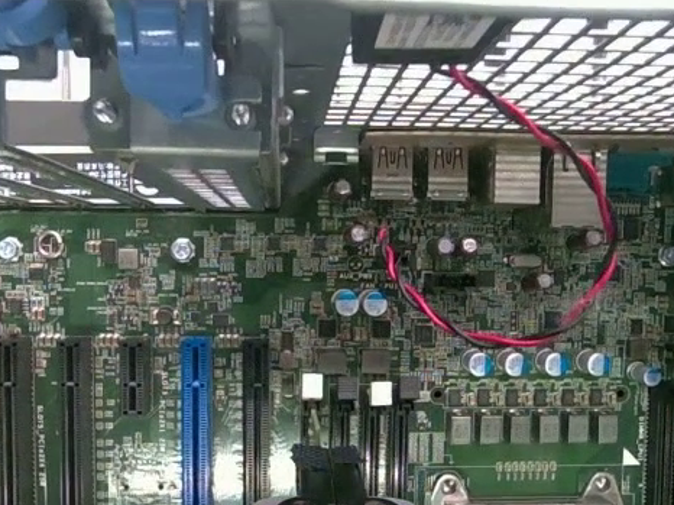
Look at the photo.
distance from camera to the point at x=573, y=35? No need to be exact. 10 cm.
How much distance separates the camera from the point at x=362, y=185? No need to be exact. 19 cm.
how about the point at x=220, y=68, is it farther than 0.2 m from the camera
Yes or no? No.
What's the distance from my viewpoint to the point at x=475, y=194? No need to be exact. 19 cm.
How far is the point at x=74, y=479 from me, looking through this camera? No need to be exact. 19 cm.
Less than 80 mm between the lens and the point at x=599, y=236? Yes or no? No.
